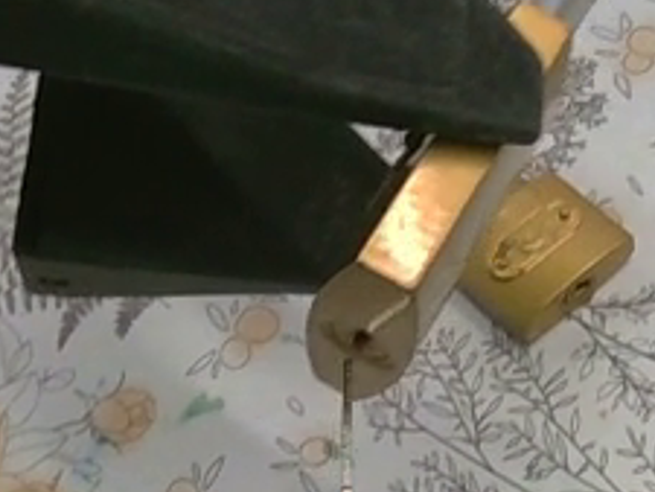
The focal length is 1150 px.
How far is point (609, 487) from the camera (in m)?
0.264
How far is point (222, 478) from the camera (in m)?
0.293
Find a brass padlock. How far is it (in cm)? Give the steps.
Pixel: (554, 248)
Opposite edges: (486, 310), (593, 203)
Size in pixels = sqrt((593 - 486)^2 + (310 - 203)^2) = 151 px
Physical size ≈ 3.8 cm
Distance = focal length * physical size / size in pixels = 1150 * 3.8 / 151 = 28.9 cm
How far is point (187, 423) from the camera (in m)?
0.303
